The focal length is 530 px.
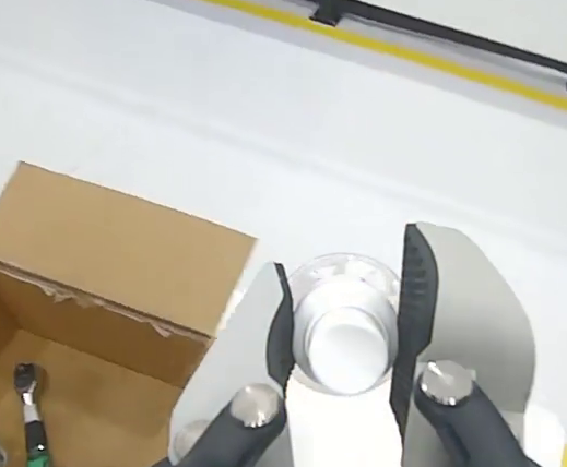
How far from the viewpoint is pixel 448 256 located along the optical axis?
10.4 cm

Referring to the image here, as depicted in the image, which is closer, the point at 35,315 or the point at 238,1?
the point at 35,315

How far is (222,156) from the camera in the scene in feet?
6.24

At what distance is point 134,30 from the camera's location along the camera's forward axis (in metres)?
2.44

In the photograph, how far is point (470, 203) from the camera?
1746 millimetres

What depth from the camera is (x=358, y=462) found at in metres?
0.60

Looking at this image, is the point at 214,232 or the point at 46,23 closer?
the point at 214,232

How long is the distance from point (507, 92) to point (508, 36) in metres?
0.28

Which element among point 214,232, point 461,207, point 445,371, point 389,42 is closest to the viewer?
point 445,371

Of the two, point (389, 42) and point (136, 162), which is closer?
point (136, 162)

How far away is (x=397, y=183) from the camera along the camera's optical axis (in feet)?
5.94

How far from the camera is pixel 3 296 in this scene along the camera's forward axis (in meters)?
0.66

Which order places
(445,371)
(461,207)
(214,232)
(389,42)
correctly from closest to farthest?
(445,371) < (214,232) < (461,207) < (389,42)

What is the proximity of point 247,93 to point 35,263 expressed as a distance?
64.69 inches

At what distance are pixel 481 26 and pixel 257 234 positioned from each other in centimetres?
144.2

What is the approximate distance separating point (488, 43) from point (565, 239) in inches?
42.58

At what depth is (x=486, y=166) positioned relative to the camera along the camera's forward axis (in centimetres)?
186.5

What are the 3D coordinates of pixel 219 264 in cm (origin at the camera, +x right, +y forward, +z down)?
(-6.8, 57.5, 4.2)

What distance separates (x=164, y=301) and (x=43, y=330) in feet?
0.74

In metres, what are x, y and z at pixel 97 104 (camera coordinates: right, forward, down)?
(-0.687, 2.085, -0.455)

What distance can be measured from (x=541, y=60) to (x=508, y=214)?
3.089 feet

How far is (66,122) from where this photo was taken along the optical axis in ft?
6.62

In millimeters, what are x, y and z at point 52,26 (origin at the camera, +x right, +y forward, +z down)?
(-992, 2437, -868)
